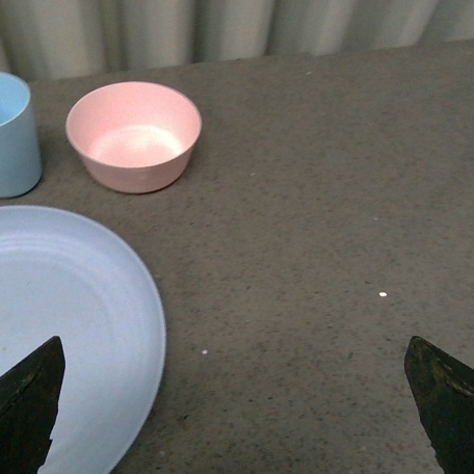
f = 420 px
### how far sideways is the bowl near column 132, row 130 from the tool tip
Approximately 69 mm to the left.

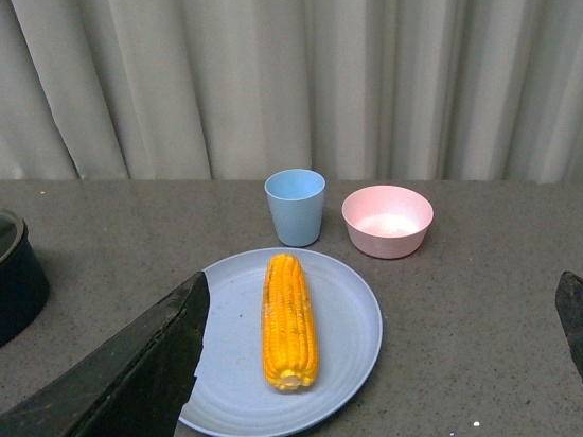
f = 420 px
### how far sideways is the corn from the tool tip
Approximately 54 mm to the left.

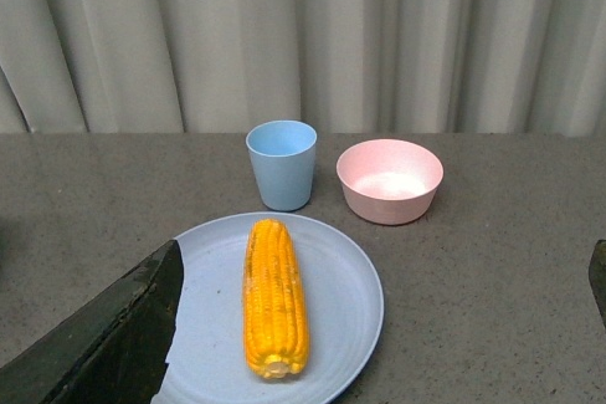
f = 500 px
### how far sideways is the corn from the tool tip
Approximately 58 mm to the left.

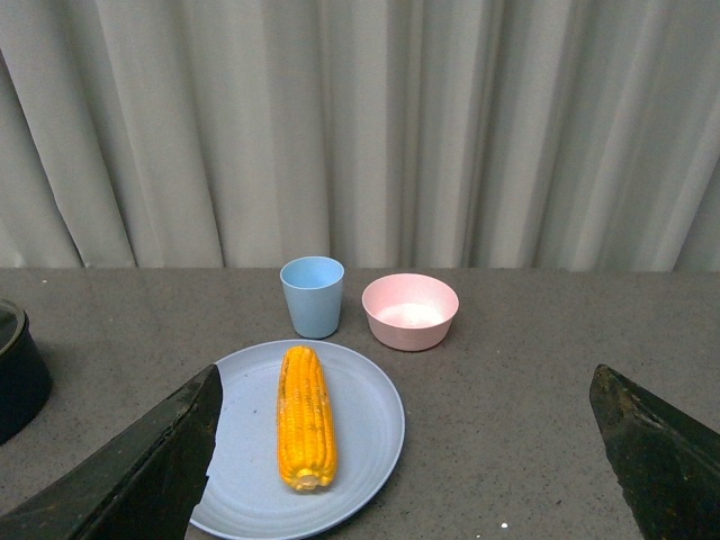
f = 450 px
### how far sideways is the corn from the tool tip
Approximately 54 mm to the left.

